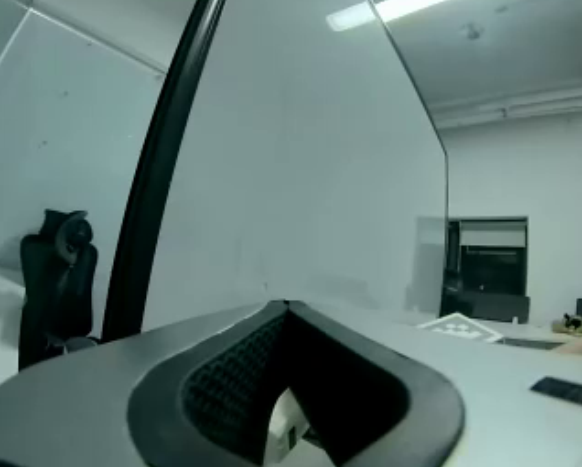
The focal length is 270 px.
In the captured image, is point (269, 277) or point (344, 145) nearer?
point (269, 277)

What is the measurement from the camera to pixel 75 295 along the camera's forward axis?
1.115 metres

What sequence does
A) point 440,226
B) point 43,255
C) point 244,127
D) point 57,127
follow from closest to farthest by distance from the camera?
point 244,127 < point 440,226 < point 43,255 < point 57,127

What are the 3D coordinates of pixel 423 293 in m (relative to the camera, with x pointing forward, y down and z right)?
(0.761, 0.181, 0.371)

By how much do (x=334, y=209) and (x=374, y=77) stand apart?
266mm

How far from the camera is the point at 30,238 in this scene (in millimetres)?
1099

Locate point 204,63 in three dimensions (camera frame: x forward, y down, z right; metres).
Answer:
(0.161, -0.116, -0.061)

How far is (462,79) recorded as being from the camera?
7.283 feet

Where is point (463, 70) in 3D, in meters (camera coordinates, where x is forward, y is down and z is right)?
(2.090, -1.470, 1.699)

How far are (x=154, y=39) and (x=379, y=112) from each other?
1.987 m

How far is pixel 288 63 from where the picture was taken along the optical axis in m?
0.233

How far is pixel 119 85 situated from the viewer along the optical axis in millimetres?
1511

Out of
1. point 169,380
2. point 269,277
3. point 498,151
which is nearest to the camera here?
point 169,380

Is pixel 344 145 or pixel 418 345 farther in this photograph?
pixel 344 145

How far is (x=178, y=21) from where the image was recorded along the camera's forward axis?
63.45 inches

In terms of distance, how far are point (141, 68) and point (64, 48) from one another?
0.559 m

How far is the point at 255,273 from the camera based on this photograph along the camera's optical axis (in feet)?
0.742

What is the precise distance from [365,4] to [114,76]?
6.066 feet

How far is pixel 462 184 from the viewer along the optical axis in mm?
2694

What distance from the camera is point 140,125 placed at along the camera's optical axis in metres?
1.681

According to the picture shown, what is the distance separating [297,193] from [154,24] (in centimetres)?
216.0

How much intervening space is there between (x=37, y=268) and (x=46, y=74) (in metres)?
1.164
